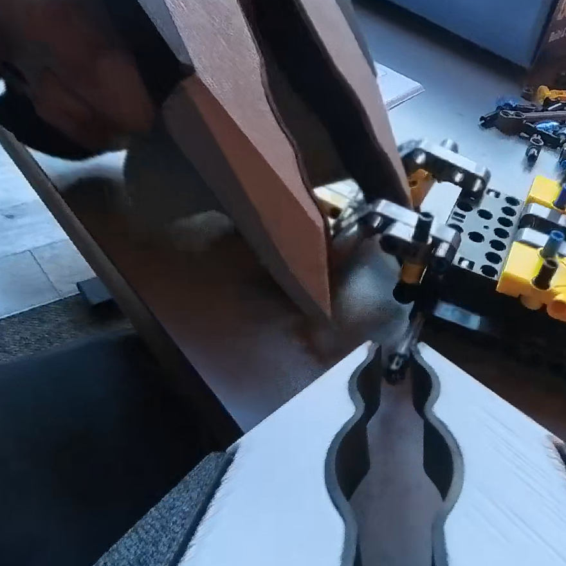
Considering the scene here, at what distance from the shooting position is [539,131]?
0.970 feet

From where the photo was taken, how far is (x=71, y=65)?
0.178 meters

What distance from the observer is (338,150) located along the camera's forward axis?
19.3 centimetres

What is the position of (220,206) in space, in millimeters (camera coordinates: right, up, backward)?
(-15, 19, -160)

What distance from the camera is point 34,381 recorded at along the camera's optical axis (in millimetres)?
286

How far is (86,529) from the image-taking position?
0.224m

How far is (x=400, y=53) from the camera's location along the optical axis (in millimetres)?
366

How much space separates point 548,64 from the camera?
374 millimetres

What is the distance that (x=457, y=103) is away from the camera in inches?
12.72

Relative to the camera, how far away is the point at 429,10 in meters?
0.384

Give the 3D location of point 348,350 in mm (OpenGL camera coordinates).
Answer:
(23, -24, -177)
